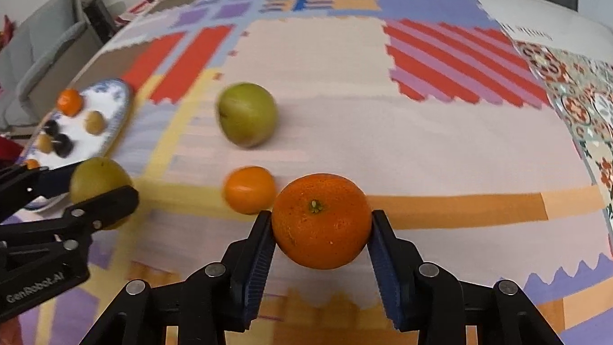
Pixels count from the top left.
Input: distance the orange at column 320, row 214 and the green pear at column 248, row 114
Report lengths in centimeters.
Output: about 11.7 cm
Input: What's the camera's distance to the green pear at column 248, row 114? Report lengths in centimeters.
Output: about 19.1 cm
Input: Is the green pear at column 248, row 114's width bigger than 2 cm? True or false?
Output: true
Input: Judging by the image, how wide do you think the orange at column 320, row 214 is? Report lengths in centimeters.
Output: about 3.8 cm
